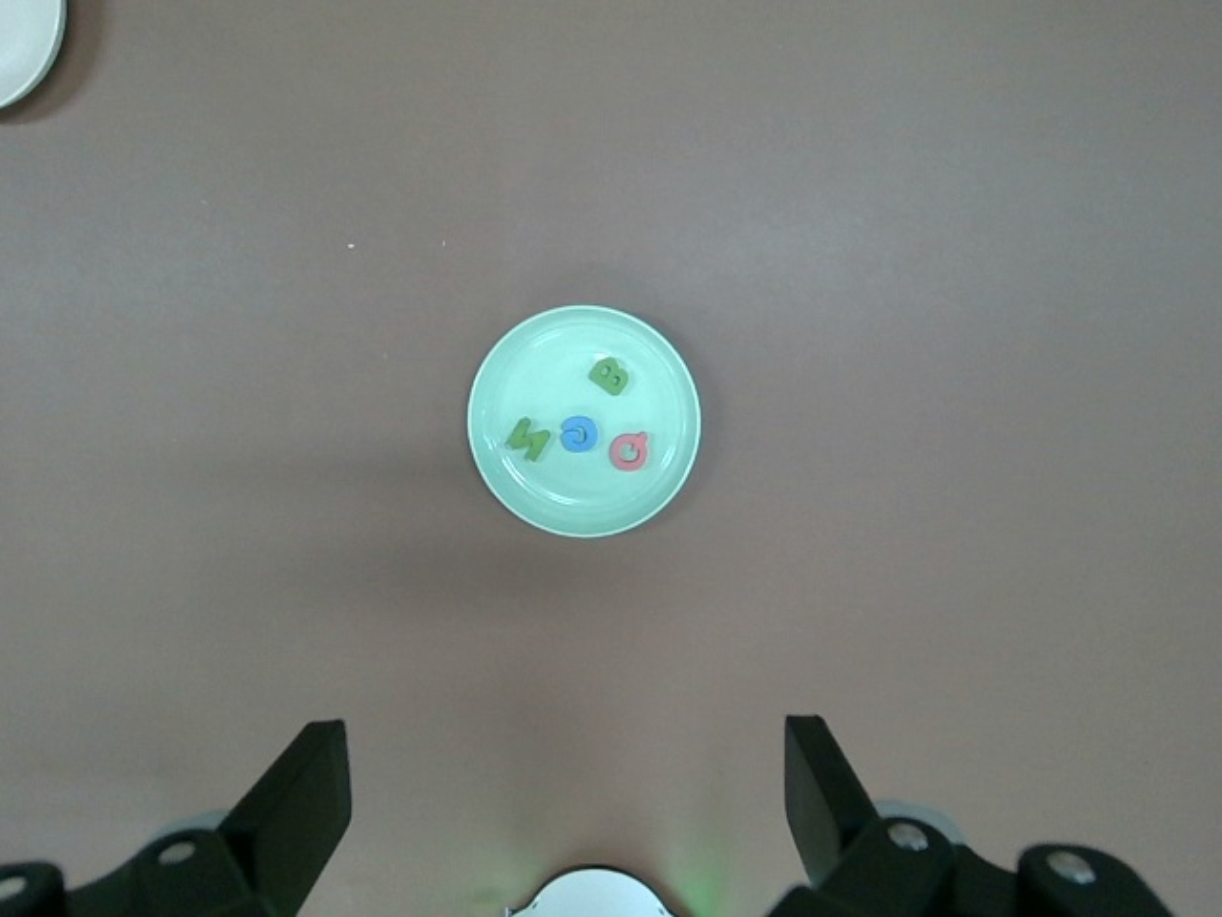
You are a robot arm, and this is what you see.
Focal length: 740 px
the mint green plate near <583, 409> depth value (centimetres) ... 64.7
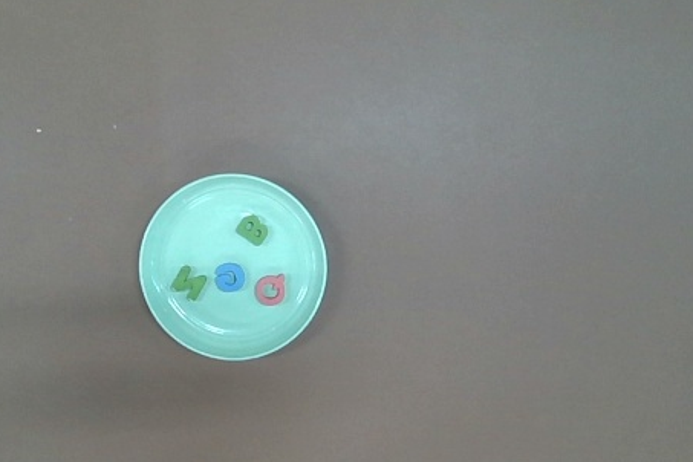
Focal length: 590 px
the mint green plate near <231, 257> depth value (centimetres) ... 64.4
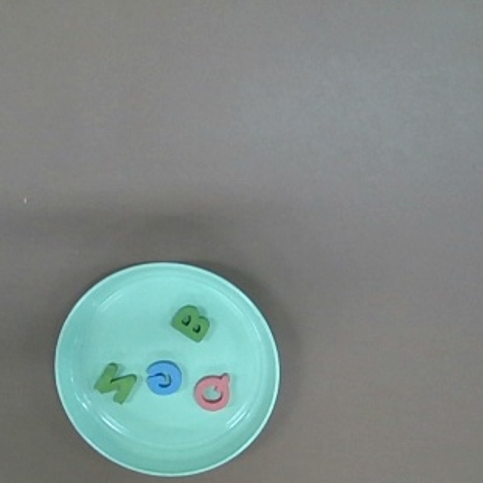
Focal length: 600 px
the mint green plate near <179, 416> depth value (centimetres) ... 55.9
